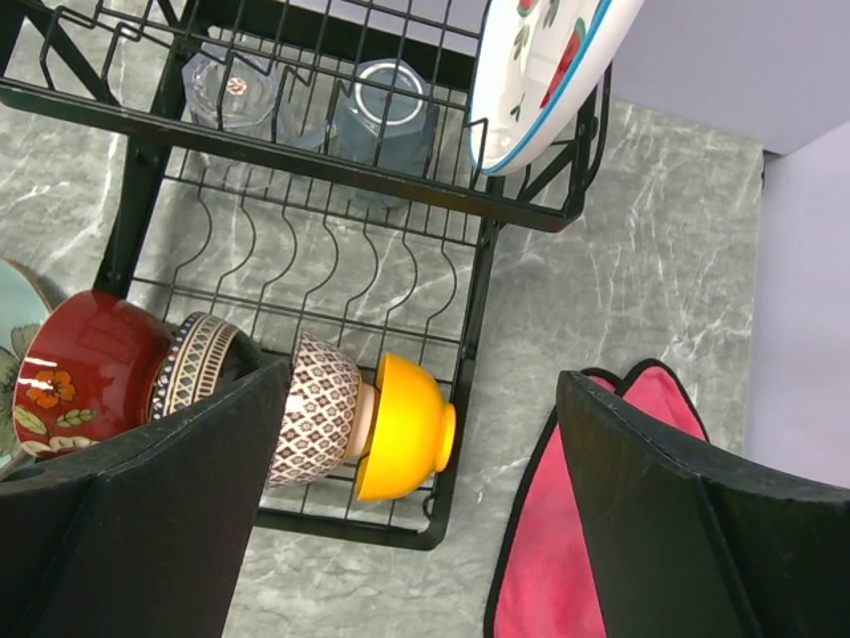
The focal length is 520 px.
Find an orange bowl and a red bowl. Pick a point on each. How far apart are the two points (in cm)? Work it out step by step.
Orange bowl: at (405, 425), depth ≈ 35.2 cm
Red bowl: at (80, 379), depth ≈ 31.2 cm
Offset in the image plane ≈ 19.7 cm
Depth offset = 35.2 - 31.2 = 4.0 cm
Total distance = √(offset in the image plane² + depth offset²) = √(19.7² + 4.0²) = 20.1 cm
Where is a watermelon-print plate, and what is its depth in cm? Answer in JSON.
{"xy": [545, 67], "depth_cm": 22.8}
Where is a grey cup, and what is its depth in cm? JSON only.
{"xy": [385, 113], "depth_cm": 28.2}
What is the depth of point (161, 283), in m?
0.424
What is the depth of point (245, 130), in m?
0.367
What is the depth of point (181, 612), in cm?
9.2
